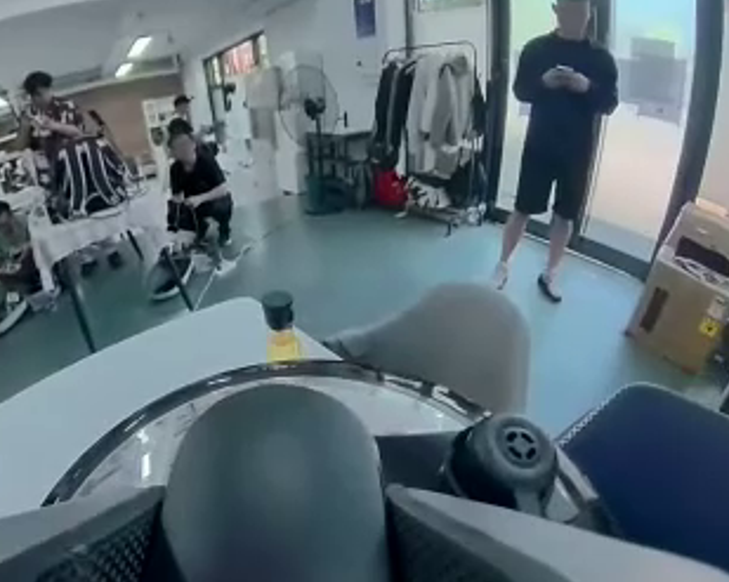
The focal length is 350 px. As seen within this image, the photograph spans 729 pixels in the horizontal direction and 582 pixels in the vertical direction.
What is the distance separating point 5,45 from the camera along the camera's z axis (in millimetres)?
2828

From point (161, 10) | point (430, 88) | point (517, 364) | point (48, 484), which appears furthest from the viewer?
point (161, 10)

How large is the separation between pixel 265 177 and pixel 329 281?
346.4cm

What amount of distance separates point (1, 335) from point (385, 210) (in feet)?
13.89

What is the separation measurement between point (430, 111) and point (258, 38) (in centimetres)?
438.5

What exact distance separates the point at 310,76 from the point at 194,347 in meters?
5.14

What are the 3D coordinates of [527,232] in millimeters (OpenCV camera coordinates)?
(1756, -635, 3841)

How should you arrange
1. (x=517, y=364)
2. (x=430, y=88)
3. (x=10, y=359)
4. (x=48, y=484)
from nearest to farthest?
1. (x=48, y=484)
2. (x=517, y=364)
3. (x=10, y=359)
4. (x=430, y=88)

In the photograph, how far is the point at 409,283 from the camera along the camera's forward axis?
9.313ft

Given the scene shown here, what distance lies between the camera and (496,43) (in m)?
3.23

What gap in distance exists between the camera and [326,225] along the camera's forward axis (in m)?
4.00

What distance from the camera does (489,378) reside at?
30.46 inches

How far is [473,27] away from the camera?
3363 mm

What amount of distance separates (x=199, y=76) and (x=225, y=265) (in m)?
5.00

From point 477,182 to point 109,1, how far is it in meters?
4.61

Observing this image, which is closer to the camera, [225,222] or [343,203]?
[225,222]

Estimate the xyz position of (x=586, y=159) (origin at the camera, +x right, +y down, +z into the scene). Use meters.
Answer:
(1.489, -0.868, 2.242)

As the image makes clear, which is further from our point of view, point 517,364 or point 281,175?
point 281,175

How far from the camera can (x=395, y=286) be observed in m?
2.82

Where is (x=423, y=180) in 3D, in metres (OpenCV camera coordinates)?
(0.677, -1.229, 4.004)

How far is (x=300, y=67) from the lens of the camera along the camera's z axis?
4598mm

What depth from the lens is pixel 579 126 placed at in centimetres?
214.1
